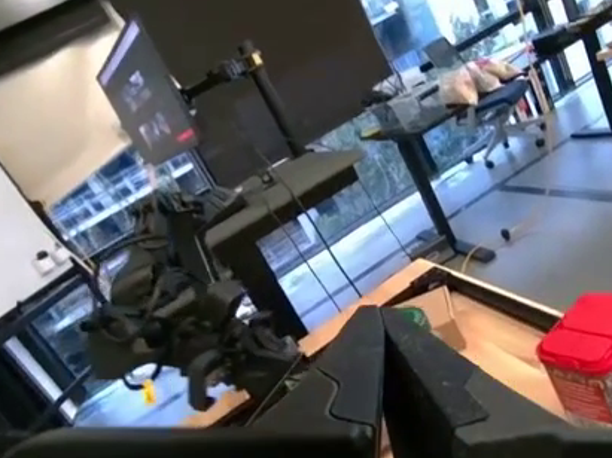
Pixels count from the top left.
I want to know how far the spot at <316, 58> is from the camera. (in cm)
341.8 cm from the camera.
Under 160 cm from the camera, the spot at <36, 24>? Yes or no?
No.
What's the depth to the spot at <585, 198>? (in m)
Depth: 2.511 m.
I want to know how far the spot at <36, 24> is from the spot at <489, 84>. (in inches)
Estimated: 107.1 in.
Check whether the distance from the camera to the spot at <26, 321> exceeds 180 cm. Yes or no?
Yes.
